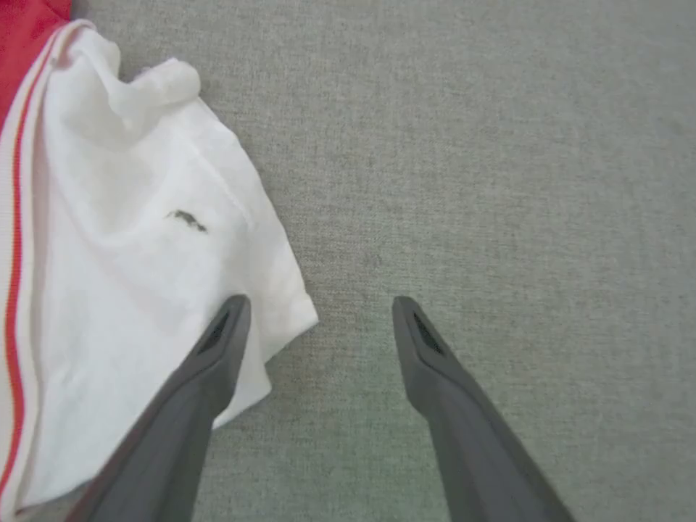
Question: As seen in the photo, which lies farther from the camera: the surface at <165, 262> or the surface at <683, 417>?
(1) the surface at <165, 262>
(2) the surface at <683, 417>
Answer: 2

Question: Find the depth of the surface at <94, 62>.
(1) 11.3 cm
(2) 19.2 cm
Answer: 1

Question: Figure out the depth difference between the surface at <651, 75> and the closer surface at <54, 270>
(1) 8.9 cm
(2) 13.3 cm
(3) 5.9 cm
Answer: 1

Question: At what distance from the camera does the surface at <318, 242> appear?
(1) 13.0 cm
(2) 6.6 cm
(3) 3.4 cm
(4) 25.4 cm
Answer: 1

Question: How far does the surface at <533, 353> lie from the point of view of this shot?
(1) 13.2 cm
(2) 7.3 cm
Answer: 1

